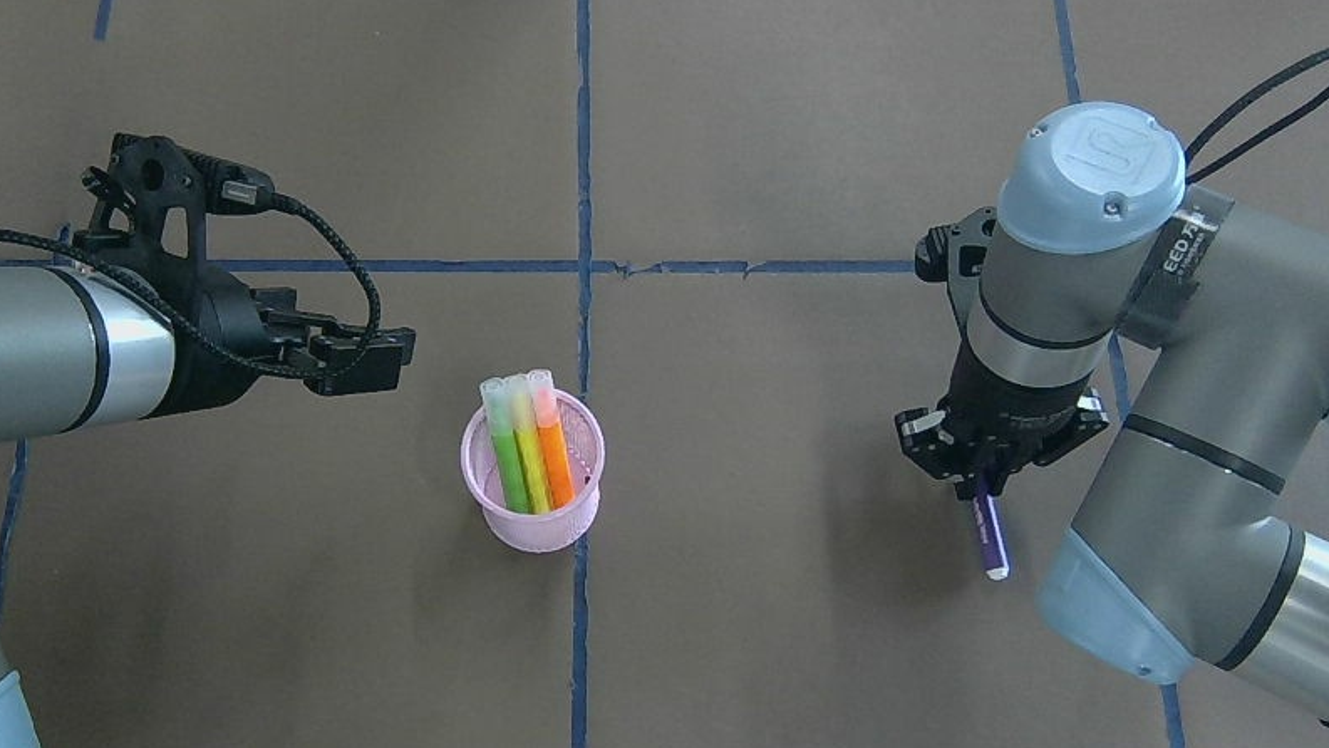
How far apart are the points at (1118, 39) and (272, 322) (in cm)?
74.4
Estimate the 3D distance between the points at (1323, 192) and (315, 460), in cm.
81.1
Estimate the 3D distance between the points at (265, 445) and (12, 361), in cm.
38.3
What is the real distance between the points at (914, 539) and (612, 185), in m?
0.355
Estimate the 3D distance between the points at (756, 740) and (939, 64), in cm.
56.8
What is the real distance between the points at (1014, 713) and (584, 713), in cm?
28.8
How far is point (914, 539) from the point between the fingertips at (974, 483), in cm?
5.9
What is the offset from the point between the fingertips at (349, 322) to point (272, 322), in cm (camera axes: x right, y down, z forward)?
-2.1, 0.7, -9.2
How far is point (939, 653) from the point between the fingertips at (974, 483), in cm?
12.2
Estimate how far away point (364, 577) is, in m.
0.813
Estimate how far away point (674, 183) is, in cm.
92.8
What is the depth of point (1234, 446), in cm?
52.6
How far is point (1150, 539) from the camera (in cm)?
53.4
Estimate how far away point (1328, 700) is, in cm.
52.2
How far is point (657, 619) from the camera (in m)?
0.801
